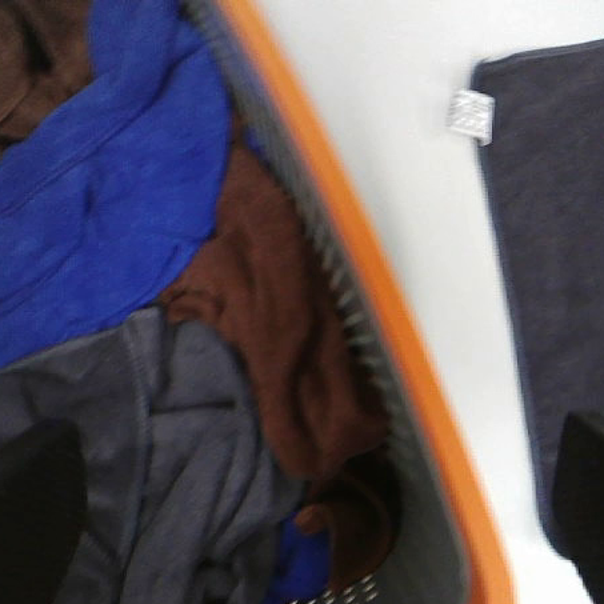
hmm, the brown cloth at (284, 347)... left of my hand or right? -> Left
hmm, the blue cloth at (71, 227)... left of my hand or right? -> Left
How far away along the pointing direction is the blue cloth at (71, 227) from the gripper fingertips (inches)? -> 9.8in
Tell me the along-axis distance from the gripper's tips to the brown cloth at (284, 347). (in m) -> 0.189m
